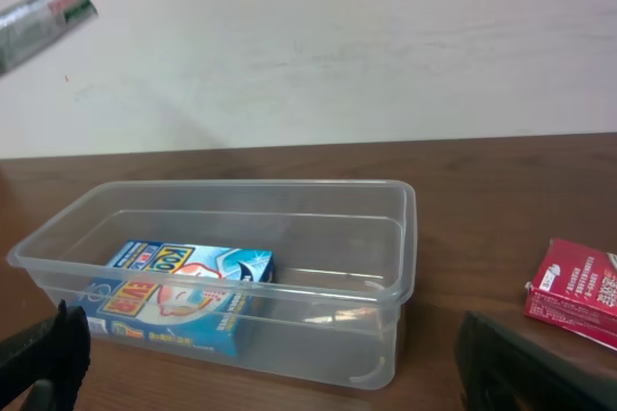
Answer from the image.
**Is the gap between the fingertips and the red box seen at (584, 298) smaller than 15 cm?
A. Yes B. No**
B. No

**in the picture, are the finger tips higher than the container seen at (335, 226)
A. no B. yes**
A. no

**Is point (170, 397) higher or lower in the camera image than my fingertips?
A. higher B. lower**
B. lower

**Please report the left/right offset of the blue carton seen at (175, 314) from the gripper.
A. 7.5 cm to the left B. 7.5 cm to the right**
A. 7.5 cm to the left

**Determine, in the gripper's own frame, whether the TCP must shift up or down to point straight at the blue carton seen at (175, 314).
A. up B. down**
B. down

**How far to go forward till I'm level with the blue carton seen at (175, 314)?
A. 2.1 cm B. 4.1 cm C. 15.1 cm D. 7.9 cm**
C. 15.1 cm

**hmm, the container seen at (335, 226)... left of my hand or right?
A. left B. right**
B. right

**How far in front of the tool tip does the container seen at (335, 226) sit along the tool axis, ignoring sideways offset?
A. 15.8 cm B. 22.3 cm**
B. 22.3 cm

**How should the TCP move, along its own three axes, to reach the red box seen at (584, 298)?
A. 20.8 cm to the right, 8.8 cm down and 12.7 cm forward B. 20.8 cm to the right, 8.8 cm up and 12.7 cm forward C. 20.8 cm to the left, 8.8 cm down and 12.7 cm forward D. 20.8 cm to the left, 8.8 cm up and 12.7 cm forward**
A. 20.8 cm to the right, 8.8 cm down and 12.7 cm forward

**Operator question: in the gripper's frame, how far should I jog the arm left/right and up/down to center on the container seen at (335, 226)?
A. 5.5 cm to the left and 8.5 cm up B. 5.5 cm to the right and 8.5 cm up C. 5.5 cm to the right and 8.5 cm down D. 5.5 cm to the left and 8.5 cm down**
C. 5.5 cm to the right and 8.5 cm down

